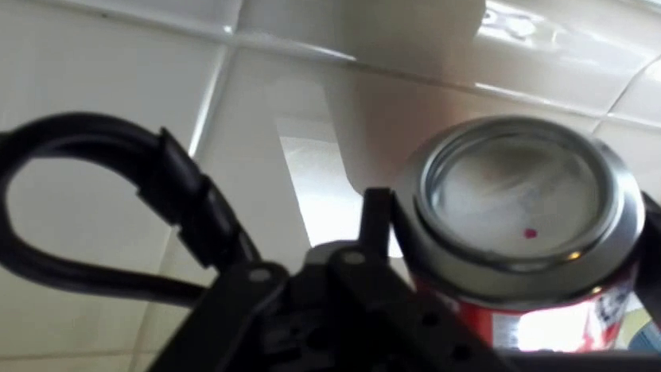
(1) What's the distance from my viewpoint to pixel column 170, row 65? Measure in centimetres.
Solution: 16.6 cm.
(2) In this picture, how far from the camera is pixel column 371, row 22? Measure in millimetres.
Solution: 170 mm.
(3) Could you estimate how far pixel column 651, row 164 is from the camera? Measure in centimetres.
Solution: 25.7 cm.
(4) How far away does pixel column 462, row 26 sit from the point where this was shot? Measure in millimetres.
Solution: 178 mm.
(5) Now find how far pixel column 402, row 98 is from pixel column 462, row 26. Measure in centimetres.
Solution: 3.1 cm.
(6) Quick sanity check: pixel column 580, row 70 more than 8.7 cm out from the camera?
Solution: Yes.
